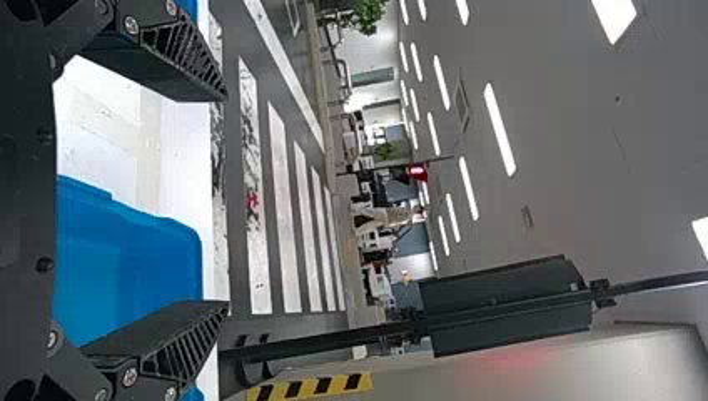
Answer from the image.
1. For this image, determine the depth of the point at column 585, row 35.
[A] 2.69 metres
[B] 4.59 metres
A
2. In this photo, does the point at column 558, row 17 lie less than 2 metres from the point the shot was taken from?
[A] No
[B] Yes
A
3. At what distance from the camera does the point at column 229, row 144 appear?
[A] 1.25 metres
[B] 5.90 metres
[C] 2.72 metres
C
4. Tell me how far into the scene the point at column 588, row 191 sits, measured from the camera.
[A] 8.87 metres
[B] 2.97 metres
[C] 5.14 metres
B
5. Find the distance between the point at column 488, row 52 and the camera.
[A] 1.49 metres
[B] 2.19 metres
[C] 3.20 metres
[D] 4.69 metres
D
